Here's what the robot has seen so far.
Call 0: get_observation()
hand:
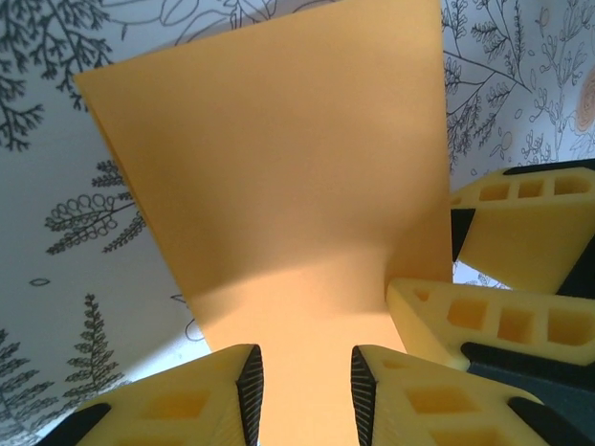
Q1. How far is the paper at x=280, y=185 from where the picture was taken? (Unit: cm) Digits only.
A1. 10.2

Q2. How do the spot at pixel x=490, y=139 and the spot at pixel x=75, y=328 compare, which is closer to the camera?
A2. spot at pixel x=75, y=328

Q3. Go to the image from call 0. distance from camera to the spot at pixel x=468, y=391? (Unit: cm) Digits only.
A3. 6.5

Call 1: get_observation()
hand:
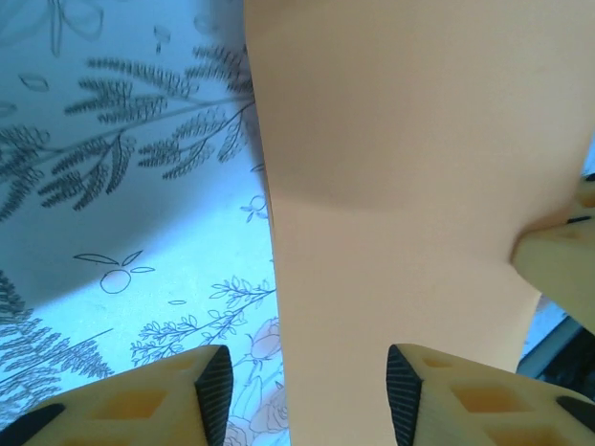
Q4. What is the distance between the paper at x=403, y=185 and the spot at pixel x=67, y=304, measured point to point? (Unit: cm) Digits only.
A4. 11.0

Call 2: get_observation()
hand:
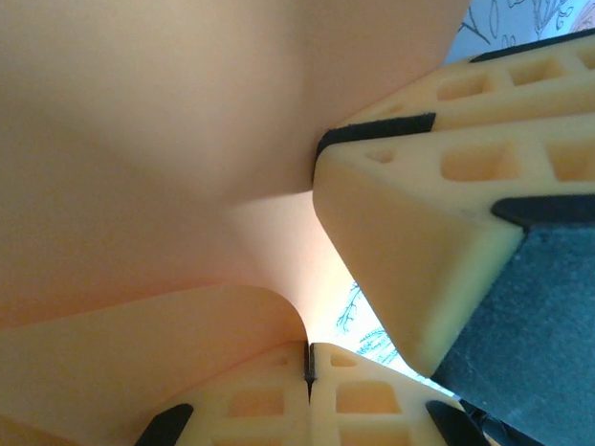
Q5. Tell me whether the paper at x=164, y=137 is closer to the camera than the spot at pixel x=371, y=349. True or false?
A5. True

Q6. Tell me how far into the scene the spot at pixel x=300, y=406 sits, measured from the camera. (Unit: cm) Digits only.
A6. 6.1

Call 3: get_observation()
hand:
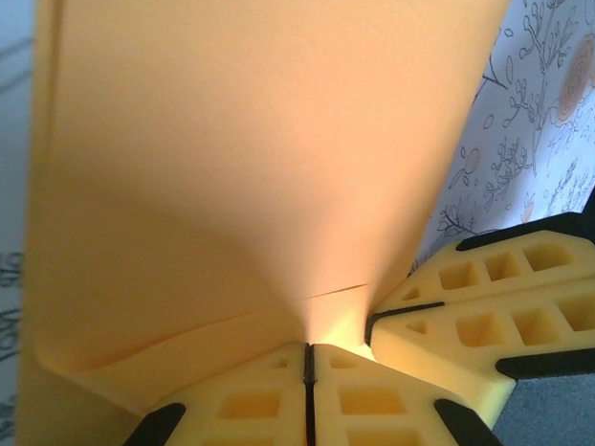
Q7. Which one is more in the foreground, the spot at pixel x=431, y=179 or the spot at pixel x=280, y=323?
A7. spot at pixel x=280, y=323

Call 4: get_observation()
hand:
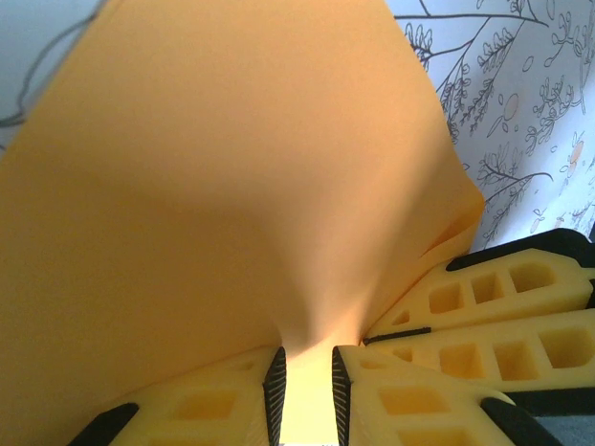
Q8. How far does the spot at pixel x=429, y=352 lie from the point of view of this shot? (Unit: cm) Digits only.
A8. 9.8

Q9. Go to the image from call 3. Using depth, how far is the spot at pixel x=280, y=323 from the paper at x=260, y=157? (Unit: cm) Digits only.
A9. 3.9

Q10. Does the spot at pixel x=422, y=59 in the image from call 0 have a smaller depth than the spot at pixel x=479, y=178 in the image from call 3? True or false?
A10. True

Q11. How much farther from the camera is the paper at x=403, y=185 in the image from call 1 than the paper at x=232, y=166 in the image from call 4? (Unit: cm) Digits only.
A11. 5.7

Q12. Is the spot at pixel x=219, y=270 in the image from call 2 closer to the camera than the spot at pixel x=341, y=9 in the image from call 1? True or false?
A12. True

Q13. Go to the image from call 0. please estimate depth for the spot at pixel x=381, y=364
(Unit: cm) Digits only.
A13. 7.6

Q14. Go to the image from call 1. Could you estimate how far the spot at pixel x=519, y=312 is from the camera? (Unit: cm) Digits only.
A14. 13.5

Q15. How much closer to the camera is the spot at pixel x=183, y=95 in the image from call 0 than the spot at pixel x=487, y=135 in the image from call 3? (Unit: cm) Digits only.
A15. 4.3

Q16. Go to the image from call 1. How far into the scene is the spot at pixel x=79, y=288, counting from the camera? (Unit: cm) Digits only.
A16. 11.1

